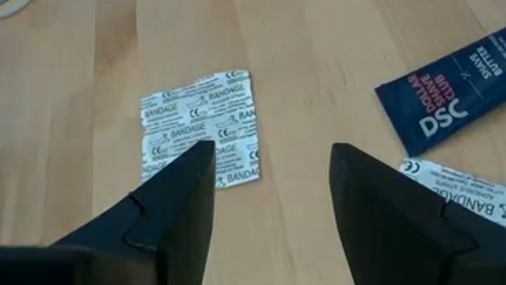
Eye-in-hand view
Prompt: Determine the left-right offset of the silvery packet located at (x=201, y=128) from the fingertips. Report lengths in centimetres. Answer in JSON. Count right as positive.
Response: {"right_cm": -3.1}

Prompt: I need the approach-axis distance from the fingertips to the silvery packet located at (x=201, y=128). Report lengths in centimetres. Answer in JSON.
Response: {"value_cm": 18.4}

